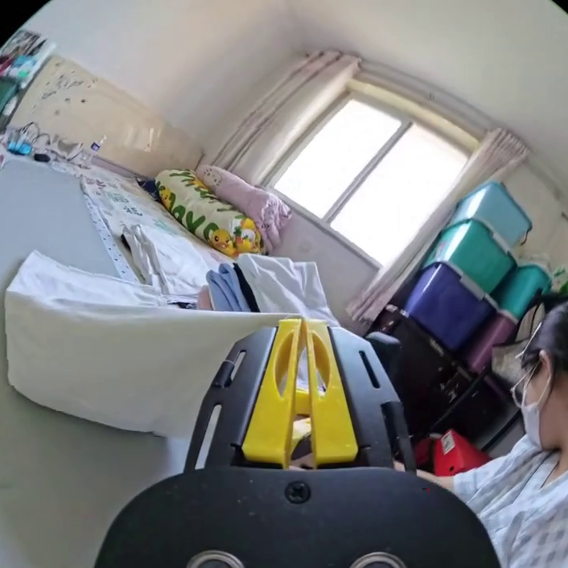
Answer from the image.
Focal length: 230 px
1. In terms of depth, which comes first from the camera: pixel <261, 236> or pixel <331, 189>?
pixel <261, 236>
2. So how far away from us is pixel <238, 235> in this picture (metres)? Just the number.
1.39
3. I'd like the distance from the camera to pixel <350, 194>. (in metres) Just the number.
1.91
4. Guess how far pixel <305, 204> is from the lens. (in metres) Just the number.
2.08
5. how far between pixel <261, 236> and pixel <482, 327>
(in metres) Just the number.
1.51
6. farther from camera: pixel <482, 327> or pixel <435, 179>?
pixel <435, 179>
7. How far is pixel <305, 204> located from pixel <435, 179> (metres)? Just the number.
1.24
